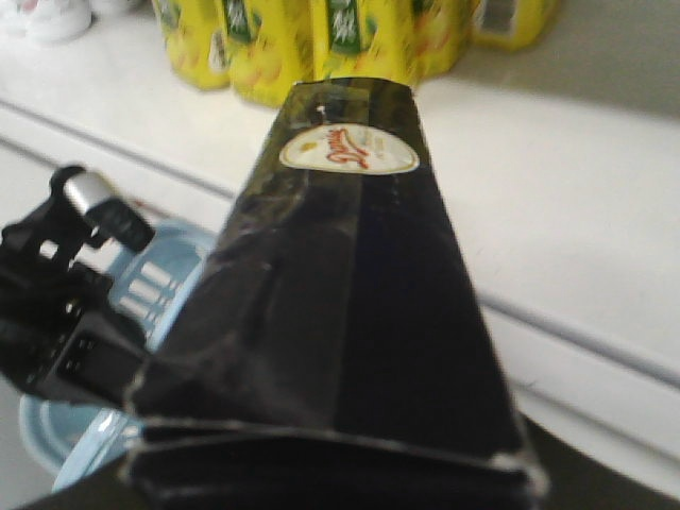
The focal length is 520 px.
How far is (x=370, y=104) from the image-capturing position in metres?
0.14

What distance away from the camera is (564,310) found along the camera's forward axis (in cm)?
24.0

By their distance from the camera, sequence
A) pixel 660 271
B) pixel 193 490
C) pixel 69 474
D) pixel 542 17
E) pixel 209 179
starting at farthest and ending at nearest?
pixel 542 17 > pixel 209 179 > pixel 69 474 > pixel 660 271 > pixel 193 490

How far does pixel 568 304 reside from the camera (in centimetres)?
24.2

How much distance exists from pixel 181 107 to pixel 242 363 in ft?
1.25

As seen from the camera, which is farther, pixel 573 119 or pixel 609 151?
pixel 573 119

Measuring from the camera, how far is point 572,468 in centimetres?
6.6

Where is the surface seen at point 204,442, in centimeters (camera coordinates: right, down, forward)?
(-1.8, 2.6, 6.8)

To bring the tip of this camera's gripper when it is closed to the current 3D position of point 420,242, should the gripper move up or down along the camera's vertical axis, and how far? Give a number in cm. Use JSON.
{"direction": "up", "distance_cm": 2.9}

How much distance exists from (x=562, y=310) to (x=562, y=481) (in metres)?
0.19

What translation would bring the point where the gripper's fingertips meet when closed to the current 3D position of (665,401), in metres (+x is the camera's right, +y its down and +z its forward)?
(0.133, 0.037, 0.097)

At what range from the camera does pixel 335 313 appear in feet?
0.23

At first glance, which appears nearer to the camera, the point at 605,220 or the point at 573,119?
the point at 605,220

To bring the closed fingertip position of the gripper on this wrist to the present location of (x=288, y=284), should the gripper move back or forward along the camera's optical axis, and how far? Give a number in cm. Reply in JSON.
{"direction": "back", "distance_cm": 4.5}

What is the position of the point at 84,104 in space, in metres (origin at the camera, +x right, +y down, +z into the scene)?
(-0.208, -0.109, 0.429)

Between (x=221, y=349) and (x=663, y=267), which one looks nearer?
(x=221, y=349)

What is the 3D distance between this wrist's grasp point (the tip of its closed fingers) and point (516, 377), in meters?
0.17

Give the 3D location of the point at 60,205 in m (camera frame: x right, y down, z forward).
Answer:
(-0.161, -0.019, 0.303)

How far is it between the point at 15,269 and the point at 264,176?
233 mm

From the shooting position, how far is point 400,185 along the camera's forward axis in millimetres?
102

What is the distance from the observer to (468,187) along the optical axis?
307 mm

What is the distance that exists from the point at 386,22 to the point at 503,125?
10.4 cm

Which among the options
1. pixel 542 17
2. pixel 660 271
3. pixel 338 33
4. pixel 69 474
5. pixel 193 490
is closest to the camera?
pixel 193 490

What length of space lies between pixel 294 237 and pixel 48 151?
0.43 m

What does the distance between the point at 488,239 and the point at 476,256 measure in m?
0.01

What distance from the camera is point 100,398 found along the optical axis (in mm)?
270

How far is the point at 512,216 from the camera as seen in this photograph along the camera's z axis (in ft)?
0.94
